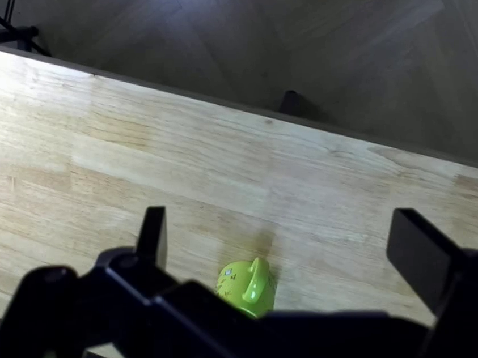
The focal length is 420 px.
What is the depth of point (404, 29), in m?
1.27
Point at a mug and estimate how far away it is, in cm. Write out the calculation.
Position in the image: (246, 285)
Endpoints: (224, 268), (274, 297)
Size in pixels = √((274 - 224)² + (297 - 268)²) = 58 px
Actual size ≈ 7.8 cm
Distance from the camera = focal length · actual size / size in pixels = 420 · 7.8 / 58 = 56.5 cm
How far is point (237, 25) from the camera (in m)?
1.41
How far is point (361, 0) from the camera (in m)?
1.27
